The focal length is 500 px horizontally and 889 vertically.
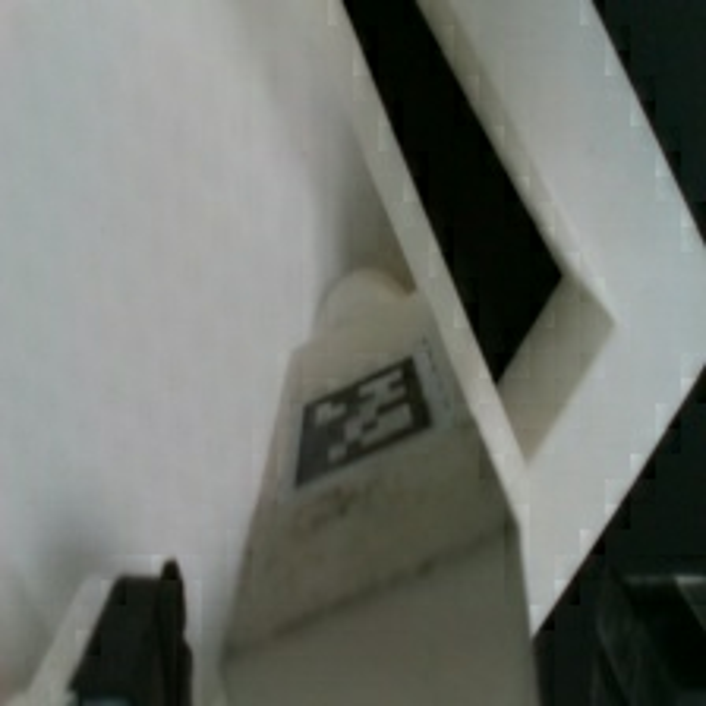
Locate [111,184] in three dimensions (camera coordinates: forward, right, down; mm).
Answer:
(130, -64, -24)

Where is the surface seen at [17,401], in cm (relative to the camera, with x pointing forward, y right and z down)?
(13.8, -9.5, 0.8)

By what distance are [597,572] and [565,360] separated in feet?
0.182

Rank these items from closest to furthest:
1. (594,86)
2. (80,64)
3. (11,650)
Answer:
(594,86), (80,64), (11,650)

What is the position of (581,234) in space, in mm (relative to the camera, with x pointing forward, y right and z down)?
(108, 48, -14)

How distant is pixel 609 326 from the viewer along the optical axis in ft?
0.364

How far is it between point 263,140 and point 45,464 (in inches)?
3.21

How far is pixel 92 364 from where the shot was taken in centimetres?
13.8

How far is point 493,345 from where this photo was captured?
0.138m

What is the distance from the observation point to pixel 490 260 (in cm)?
13.5

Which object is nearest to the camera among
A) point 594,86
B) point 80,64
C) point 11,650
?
point 594,86

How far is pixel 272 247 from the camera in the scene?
0.134 meters

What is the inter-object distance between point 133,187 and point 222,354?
33mm

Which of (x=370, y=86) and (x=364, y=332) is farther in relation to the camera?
(x=370, y=86)

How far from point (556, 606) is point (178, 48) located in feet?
0.460

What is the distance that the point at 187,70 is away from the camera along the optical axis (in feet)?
0.414

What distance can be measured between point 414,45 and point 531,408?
5.9cm

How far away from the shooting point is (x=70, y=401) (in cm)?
13.9

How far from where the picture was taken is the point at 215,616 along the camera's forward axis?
0.150 meters

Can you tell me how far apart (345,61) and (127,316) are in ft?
0.230

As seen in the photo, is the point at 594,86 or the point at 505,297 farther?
the point at 505,297

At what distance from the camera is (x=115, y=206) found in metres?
0.131
